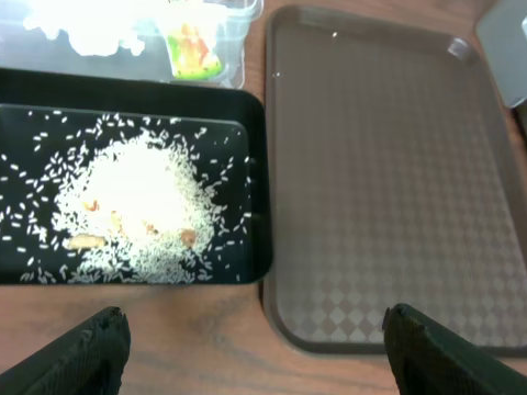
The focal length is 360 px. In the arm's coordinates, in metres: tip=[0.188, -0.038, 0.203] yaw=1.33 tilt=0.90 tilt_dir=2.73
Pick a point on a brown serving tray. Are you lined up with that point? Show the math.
Brown serving tray: pixel (403, 215)
Spot straight below the gripper: (197, 347)
Gap right in the picture ≈ 0.202 m
Gap up in the picture ≈ 0.130 m
Picture right, in the arm's axes = (cos(yaw), sin(yaw)) = (cos(1.33), sin(1.33)) = (0.238, 0.971)
Picture up, in the arm's axes = (-sin(yaw), cos(yaw)) = (-0.971, 0.238)
Move = gap right * picture right + gap up * picture up = 0.202 * (0.238, 0.971) + 0.130 * (-0.971, 0.238) = (-0.078, 0.227) m
New position = tip + move = (0.188, -0.038) + (-0.078, 0.227) = (0.110, 0.189) m
Length of the move = sqrt((-0.078)^2 + 0.227^2) = 0.240 m
Lined up (within 0.02 m)? 0.240 >= 0.02, so no
